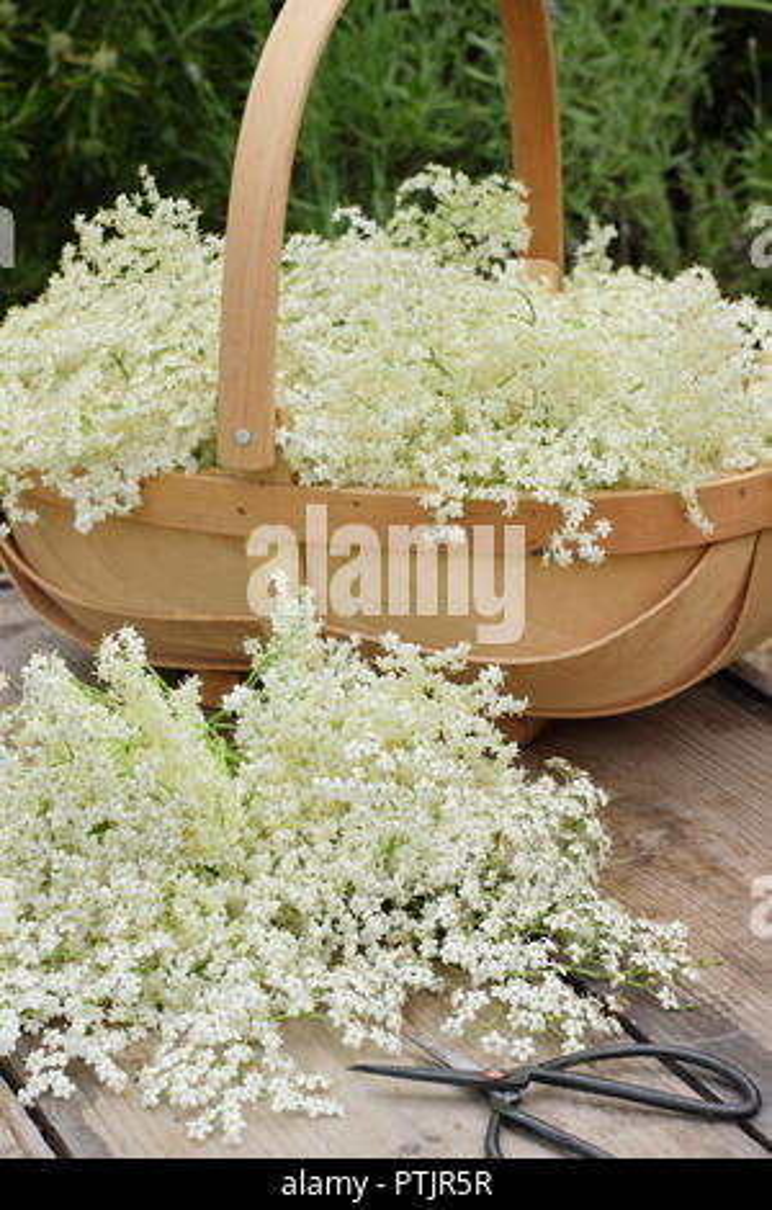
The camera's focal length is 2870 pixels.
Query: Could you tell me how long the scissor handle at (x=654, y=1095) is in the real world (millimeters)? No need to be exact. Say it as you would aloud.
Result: Ninety-three millimetres.
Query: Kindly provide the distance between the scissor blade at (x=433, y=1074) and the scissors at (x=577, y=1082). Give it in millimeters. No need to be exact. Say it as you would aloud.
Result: Fifty-eight millimetres.
